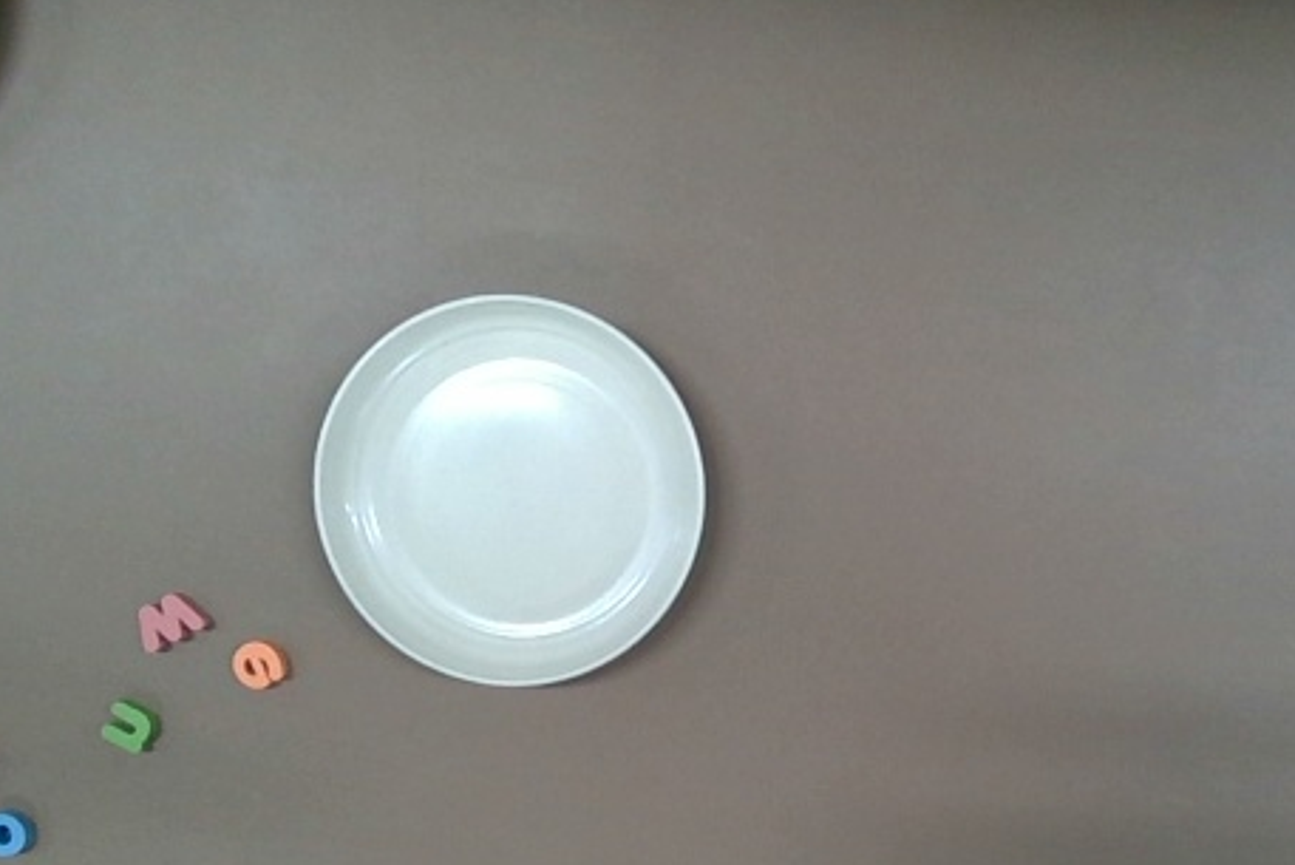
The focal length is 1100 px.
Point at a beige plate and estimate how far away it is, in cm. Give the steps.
Pixel: (511, 489)
Opposite edges: (313, 492), (707, 492)
Span in pixels = 707 - 313 = 394 px
Physical span ≈ 20.1 cm
Distance from the camera = focal length * physical span / span in pixels = 1100 * 20.1 / 394 = 56.1 cm
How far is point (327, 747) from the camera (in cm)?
60.3
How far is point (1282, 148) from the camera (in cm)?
55.6
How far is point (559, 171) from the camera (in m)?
0.559
